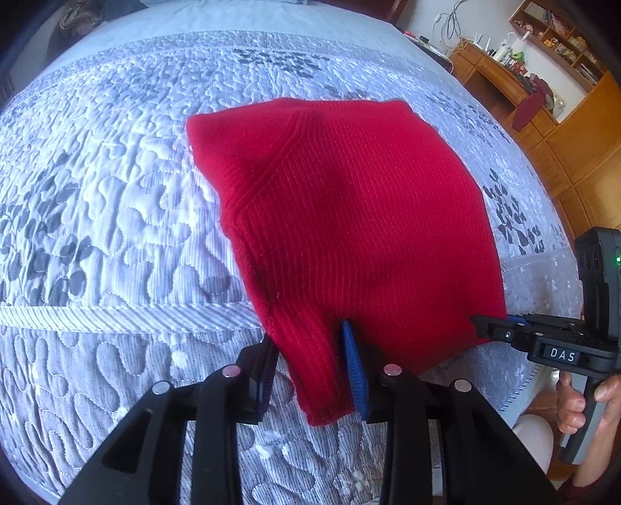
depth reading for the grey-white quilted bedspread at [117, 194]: 13.5 centimeters
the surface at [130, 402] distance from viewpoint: 8.8 centimeters
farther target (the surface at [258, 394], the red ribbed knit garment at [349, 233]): the red ribbed knit garment at [349, 233]
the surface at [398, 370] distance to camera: 7.7 centimeters
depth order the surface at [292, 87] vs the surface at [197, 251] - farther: the surface at [292, 87]
